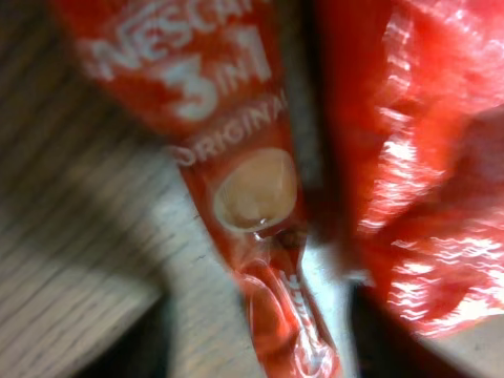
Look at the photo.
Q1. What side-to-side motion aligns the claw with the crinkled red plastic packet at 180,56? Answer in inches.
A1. About 0.4 inches to the left, I think.

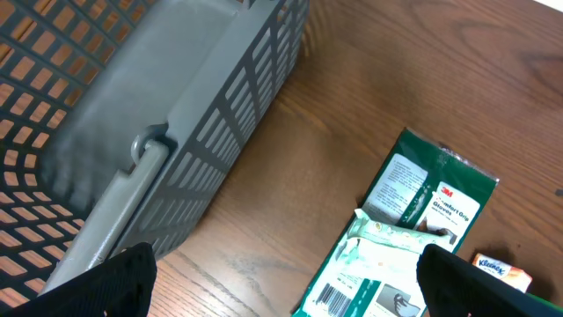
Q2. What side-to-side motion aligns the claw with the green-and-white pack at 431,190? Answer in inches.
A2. About 7.7 inches to the right, I think.

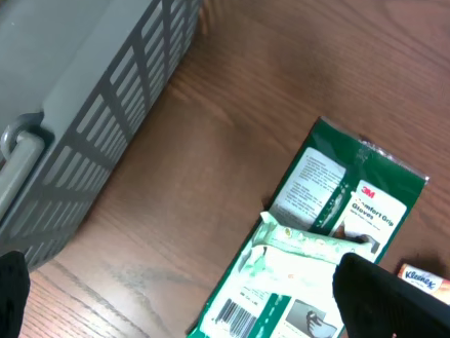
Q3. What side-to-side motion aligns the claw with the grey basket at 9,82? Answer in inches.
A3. About 8.1 inches to the left, I think.

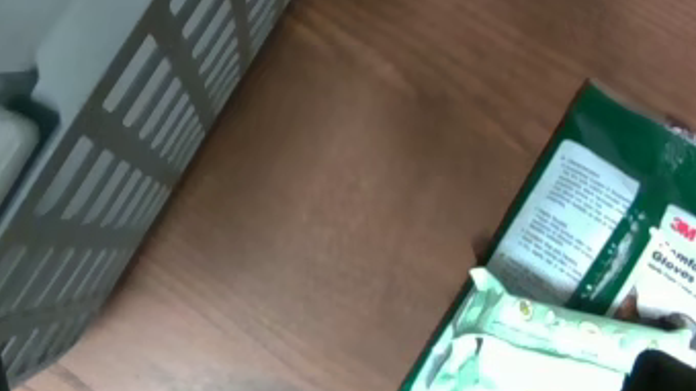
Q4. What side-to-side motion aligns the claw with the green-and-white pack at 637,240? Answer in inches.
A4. About 7.4 inches to the right, I think.

